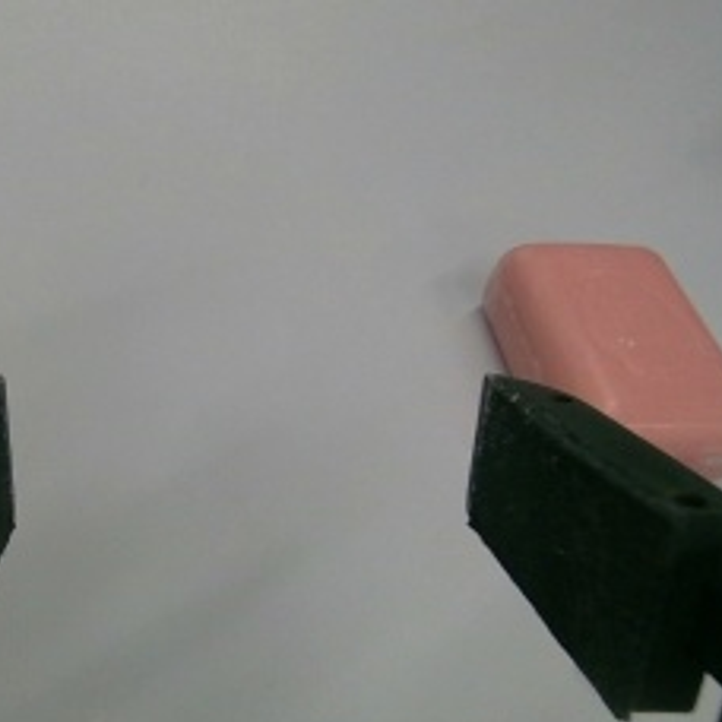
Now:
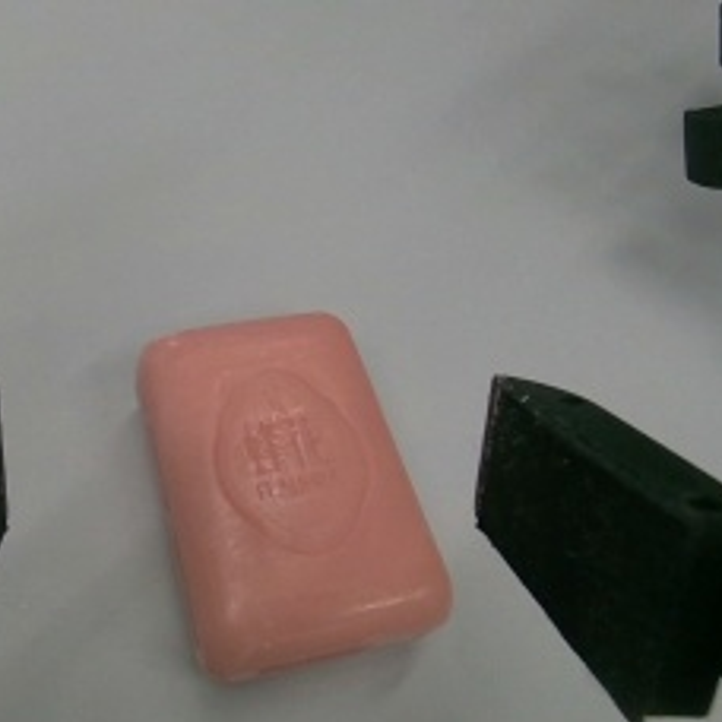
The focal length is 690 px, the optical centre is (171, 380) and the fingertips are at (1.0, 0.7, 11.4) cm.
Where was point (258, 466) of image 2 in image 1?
[609, 327]
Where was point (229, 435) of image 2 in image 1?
[585, 305]
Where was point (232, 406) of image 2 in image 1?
[584, 289]
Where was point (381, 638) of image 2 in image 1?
[717, 450]
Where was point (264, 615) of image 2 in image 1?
[633, 412]
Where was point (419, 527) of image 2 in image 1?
out of view
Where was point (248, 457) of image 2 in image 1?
[601, 321]
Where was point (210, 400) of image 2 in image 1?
[568, 283]
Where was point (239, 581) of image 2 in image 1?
[611, 389]
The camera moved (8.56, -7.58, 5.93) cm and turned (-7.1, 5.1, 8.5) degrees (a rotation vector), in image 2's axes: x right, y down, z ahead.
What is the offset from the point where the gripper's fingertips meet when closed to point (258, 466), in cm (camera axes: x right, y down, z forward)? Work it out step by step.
In image 1: (609, 327)
Lens distortion: small
Without the rotation = (609, 327) rotated by (7.1, -5.1, -8.5) degrees = (518, 186)
Parallax in y = 186 − 466 = -280 px
Pixels from centre = 186 − 380 = -194 px
Depth = (focal length × move down − pixels from centre × move ahead) ÷ parallax = (690 × (-7.58) − (-194) × 5.93) ÷ (-280) = (-5230.2 − (-1150.42)) ÷ (-280) = -4079.78 ÷ (-280) = 14.6 cm
Right of the camera = (x − centre x) × depth ÷ focal length = (258 − 171) × 14.6 ÷ 690 = 1.8 cm
Down from the camera = (y − centre y) × depth ÷ focal length = (466 − 380) × 14.6 ÷ 690 = 1.8 cm
From the fingertips = (right, down, depth) − fingertips = (1.8, 1.8, 14.6) − (1.0, 0.7, 11.4) = (0.8, 1.1, 3.2) cm
Between the fingers? no
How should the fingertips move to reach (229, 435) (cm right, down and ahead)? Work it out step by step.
In image 1: (585, 305)
Lens distortion: small
Without the rotation = (585, 305) rotated by (7.1, -5.1, -8.5) degrees = (494, 167)
Parallax in y = 167 − 435 = -268 px
Pixels from centre = 167 − 380 = -213 px
Depth = (focal length × move down − pixels from centre × move ahead) ÷ parallax = (690 × (-7.58) − (-213) × 5.93) ÷ (-268) = (-5230.2 − (-1263.09)) ÷ (-268) = -3967.11 ÷ (-268) = 14.8 cm
Right of the camera = (x − centre x) × depth ÷ focal length = (229 − 171) × 14.8 ÷ 690 = 1.2 cm
Down from the camera = (y − centre y) × depth ÷ focal length = (435 − 380) × 14.8 ÷ 690 = 1.2 cm
From the fingertips = (right, down, depth) − fingertips = (1.2, 1.2, 14.8) − (1.0, 0.7, 11.4) = (0.2, 0.5, 3.4) cm
Between the fingers? no
